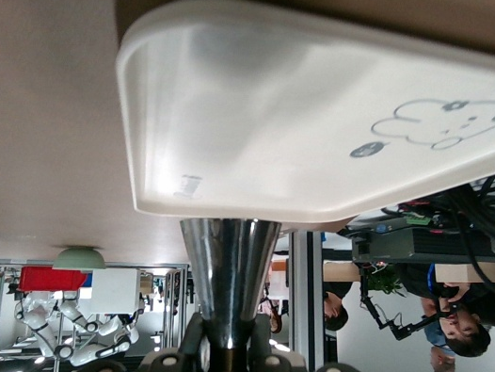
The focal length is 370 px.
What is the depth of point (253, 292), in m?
0.145
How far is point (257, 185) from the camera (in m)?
0.310
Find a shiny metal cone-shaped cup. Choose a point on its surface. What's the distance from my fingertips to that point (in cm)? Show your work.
Where the fingertips would meet: pixel (229, 348), depth ≈ 16.4 cm
Shiny metal cone-shaped cup: pixel (229, 250), depth ≈ 14.0 cm
Forward = object depth - fingertip depth = 14.0 - 16.4 = -2.4 cm
Right of the fingertips ≈ 0.1 cm
Down from the fingertips ≈ -4.7 cm
Straight-line distance = sqrt(forward^2 + right^2 + down^2) = sqrt((-2.4)^2 + 0.1^2 + (-4.7)^2) = 5.3 cm
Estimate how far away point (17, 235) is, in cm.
69.5
